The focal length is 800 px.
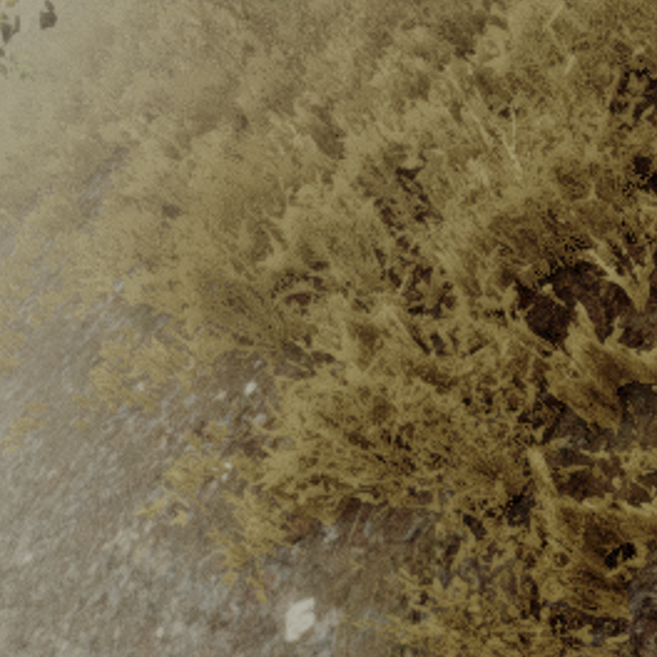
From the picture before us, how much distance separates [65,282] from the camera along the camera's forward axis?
6.58 m

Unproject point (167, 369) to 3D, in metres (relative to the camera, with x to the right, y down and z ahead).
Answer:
(-0.88, 0.25, 4.81)

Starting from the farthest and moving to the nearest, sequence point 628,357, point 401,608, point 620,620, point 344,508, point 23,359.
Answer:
point 23,359 → point 344,508 → point 401,608 → point 628,357 → point 620,620

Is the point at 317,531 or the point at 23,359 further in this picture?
the point at 23,359

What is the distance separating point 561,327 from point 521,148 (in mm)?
730

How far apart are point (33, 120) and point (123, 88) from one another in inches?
62.6

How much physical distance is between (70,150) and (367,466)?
6.45 metres

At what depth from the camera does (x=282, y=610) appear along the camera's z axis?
3.00 m

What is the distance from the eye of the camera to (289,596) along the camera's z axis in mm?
3028

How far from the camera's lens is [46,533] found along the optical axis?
452cm

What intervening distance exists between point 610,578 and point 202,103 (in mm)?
5211

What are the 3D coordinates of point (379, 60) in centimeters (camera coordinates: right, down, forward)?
(35, -161, 493)

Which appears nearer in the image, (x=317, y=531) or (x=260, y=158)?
(x=317, y=531)

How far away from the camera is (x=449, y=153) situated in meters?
3.61

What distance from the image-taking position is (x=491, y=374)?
2.72 m

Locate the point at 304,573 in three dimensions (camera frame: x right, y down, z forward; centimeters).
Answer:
(-7, 94, 305)

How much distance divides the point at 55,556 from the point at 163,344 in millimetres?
1242

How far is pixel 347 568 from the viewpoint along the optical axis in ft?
9.58

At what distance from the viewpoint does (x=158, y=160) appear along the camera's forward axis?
5966 mm

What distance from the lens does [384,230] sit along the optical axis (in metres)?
3.90

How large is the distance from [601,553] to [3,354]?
5.56 m

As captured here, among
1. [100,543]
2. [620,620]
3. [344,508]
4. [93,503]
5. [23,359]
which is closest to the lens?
[620,620]

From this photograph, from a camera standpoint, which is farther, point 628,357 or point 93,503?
point 93,503
